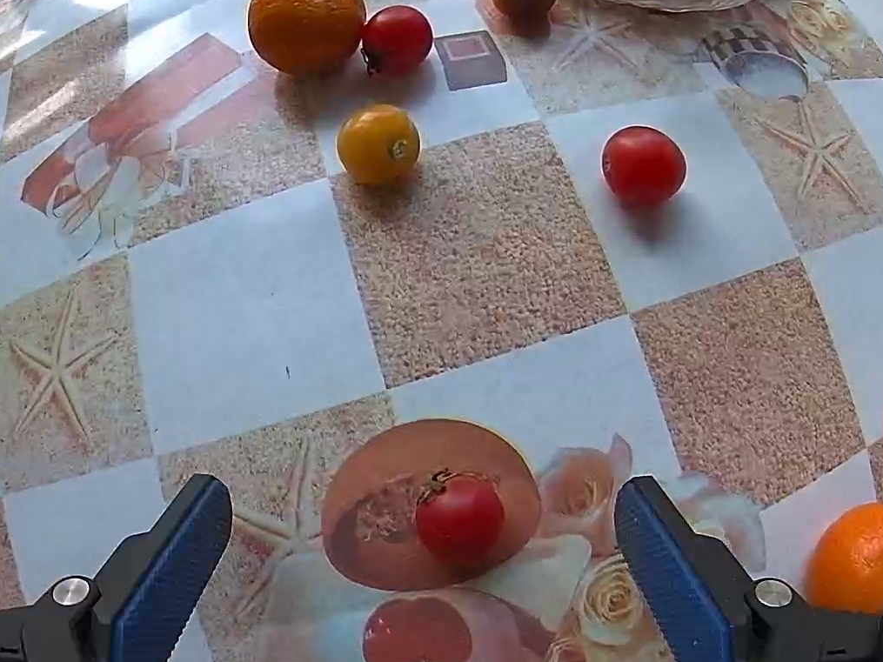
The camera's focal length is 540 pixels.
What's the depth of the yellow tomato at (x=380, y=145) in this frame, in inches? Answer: 5.2
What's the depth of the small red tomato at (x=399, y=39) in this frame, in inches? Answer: 5.6
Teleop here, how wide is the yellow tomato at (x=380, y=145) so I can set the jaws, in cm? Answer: 2.1
